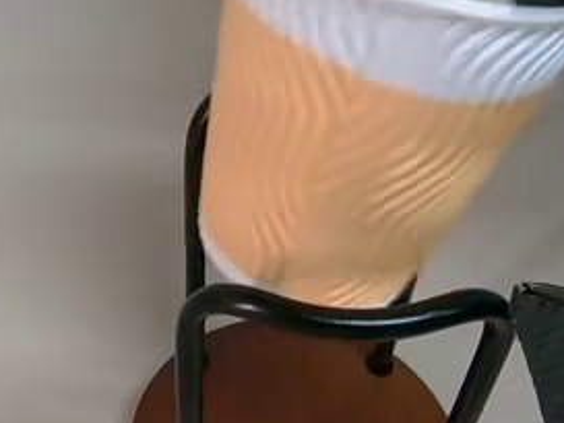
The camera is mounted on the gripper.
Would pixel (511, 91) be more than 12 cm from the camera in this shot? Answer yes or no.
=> yes
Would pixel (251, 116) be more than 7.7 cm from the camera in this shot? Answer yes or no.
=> yes
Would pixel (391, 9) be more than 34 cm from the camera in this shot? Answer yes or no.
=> no
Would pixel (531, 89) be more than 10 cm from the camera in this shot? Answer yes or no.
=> yes
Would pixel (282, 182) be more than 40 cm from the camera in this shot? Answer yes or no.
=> no
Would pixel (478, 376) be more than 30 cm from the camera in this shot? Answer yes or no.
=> no
